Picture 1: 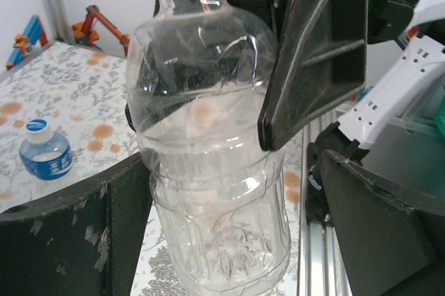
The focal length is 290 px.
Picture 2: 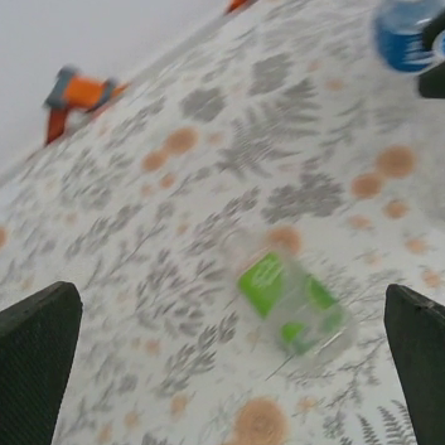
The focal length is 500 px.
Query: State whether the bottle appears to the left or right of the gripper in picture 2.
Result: Right.
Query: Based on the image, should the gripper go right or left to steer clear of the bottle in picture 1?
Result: Right.
